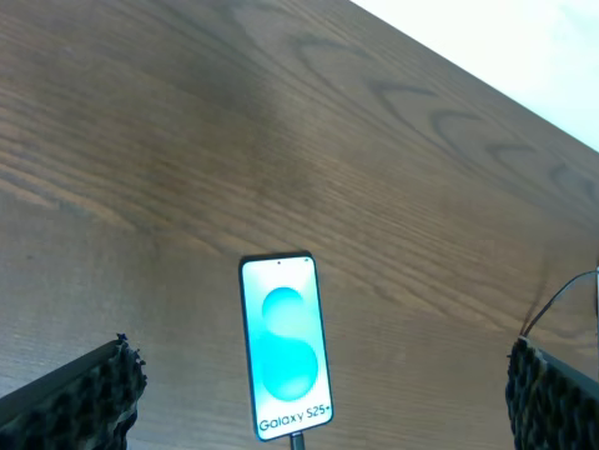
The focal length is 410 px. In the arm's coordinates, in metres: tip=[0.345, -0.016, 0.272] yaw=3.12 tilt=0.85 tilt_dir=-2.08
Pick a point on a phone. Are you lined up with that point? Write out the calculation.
Phone: at (282, 316)
Going straight down, the gripper lands at: (167, 344)
Offset right in the picture: about 0.096 m
Offset up in the picture: about 0.025 m
Picture right, in the arm's axes = (cos(yaw), sin(yaw)) = (cos(3.12), sin(3.12)) = (-1.000, 0.022)
Picture up, in the arm's axes = (-sin(yaw), cos(yaw)) = (-0.022, -1.000)
Move = offset right * picture right + offset up * picture up = 0.096 * (-1.000, 0.022) + 0.025 * (-0.022, -1.000) = (-0.097, -0.023) m
New position = tip + move = (0.345, -0.016) + (-0.097, -0.023) = (0.248, -0.039) m
Length of the move = sqrt((-0.097)^2 + (-0.023)^2) = 0.100 m
Lined up (within 0.02 m)? 0.100 >= 0.02, so no
